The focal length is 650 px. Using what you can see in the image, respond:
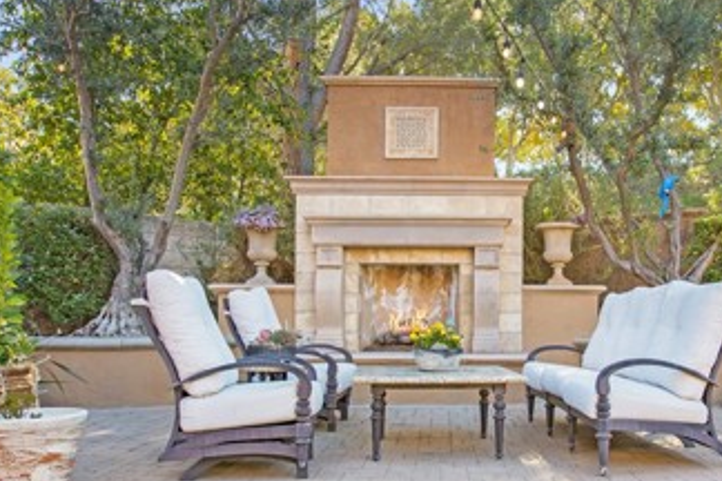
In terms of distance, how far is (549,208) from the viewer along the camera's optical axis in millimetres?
8604

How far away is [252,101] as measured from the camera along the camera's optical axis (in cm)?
821

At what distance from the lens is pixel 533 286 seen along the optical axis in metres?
7.67

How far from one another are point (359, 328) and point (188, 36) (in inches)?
148

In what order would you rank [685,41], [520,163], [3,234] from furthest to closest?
[520,163]
[685,41]
[3,234]

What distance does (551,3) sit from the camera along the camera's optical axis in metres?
6.27

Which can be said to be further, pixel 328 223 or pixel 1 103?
pixel 1 103

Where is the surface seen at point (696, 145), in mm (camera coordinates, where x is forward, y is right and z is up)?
(6312, 3468, 980)

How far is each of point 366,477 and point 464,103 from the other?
5.35 metres

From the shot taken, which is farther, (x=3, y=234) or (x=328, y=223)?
(x=328, y=223)

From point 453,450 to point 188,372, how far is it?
5.54 feet

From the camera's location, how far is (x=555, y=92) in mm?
6349

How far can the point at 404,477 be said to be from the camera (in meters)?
3.41

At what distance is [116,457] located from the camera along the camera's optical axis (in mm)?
4157

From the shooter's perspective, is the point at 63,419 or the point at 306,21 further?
the point at 306,21

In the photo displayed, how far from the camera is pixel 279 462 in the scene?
12.9ft

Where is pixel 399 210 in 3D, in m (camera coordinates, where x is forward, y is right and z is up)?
(7.48, 0.49, 0.32)

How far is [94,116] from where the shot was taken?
25.7ft

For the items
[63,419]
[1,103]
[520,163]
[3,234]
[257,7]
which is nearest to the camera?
[63,419]

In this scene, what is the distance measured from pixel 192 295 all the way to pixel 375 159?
169 inches

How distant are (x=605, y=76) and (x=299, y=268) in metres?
4.05

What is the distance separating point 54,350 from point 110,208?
197 cm

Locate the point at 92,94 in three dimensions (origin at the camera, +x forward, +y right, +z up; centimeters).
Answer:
(767, -277, 151)
